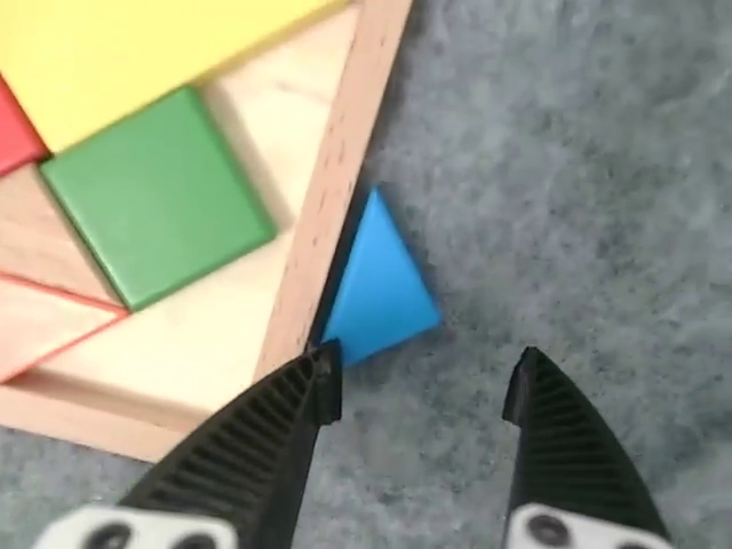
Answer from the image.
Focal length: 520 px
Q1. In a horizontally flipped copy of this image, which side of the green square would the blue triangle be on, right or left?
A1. left

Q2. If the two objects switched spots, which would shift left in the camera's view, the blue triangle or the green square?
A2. the blue triangle

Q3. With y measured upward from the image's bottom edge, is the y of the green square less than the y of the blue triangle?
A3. no

